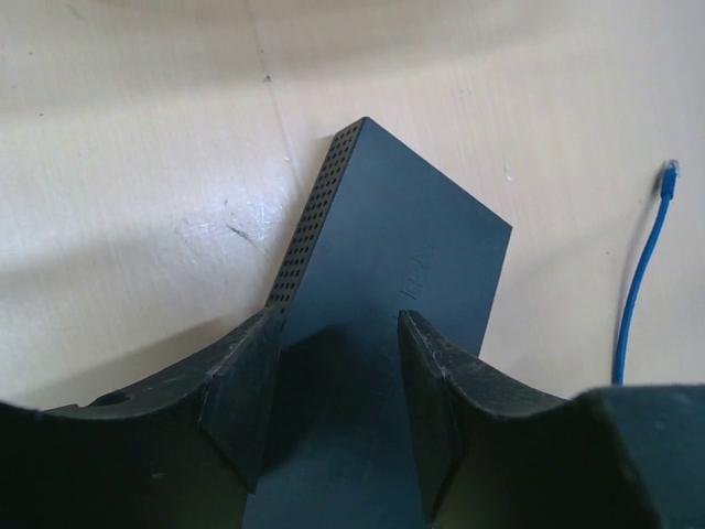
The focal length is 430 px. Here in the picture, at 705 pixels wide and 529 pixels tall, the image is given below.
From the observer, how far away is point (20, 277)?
0.429 ft

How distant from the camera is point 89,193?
14.2 cm

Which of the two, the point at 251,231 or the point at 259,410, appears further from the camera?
the point at 251,231

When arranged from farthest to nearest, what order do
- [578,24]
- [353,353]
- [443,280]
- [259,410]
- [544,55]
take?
[578,24] > [544,55] > [443,280] > [353,353] > [259,410]

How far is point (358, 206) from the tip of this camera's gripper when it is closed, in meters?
0.046

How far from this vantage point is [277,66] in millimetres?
179

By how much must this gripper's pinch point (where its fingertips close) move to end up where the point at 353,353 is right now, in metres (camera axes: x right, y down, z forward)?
(0.005, 0.015, 0.016)

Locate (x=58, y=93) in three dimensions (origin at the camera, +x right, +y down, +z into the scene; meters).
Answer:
(-0.096, -0.058, 0.138)

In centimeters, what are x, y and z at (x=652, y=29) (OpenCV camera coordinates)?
(25.6, -20.8, 36.8)

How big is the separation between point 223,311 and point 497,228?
13.5cm

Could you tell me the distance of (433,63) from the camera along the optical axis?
228 mm

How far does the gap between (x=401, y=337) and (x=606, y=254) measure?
24.1 centimetres

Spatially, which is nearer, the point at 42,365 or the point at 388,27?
the point at 42,365

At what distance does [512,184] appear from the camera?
25.8 cm

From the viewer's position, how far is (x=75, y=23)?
14.1 cm

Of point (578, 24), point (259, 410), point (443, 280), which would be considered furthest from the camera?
point (578, 24)

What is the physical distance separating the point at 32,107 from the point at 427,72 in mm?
175

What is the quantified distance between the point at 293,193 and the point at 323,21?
0.266 ft

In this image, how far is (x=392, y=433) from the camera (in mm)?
174

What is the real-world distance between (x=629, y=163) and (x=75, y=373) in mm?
384

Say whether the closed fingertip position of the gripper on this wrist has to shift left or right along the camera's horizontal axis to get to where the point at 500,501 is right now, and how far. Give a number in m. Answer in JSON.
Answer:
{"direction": "right", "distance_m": 0.025}

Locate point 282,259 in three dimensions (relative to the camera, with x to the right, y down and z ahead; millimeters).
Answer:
(-30, -5, 178)

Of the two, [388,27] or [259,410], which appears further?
[388,27]

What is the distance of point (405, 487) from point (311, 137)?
153 millimetres

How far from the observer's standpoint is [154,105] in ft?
0.504

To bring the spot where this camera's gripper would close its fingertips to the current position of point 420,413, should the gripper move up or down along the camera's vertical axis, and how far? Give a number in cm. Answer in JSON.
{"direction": "down", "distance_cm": 1.8}

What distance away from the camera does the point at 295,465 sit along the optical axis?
0.151 m
